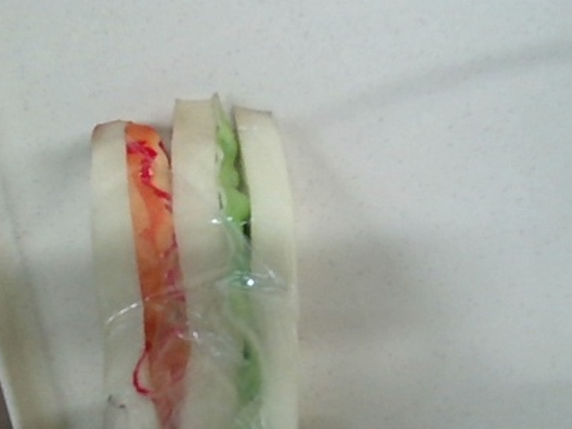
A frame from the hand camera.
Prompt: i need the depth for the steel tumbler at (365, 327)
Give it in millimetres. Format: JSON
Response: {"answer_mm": null}

Prompt: Which one is farther, camera-wise: the point at (266, 319) or the point at (75, 331)? Format: JSON
Response: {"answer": "point at (75, 331)"}

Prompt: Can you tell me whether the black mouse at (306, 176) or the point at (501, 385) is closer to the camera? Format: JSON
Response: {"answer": null}

Prompt: what is distance of the point at (165, 293) to the camera
Give it in millimetres. Format: JSON
Response: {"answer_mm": 123}

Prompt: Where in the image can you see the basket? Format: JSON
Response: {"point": null}

